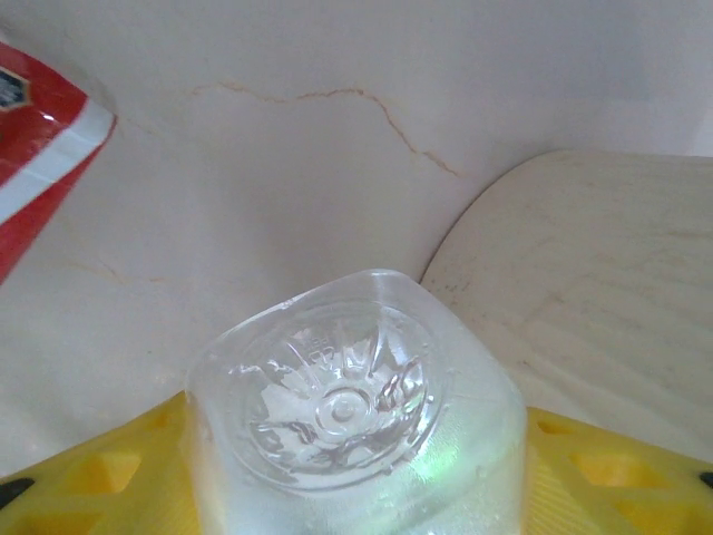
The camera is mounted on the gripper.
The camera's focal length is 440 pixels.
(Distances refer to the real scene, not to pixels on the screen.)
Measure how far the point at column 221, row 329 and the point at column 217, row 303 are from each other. They're about 11 millimetres apart.
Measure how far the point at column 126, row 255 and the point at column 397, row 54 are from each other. They're about 127 millimetres apart.
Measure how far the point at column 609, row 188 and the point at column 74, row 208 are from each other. They're about 206 millimetres apart.
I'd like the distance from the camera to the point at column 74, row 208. The depth is 133 millimetres.
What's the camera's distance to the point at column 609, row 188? The depth is 190 millimetres.
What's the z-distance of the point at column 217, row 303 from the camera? It's 168 millimetres away.
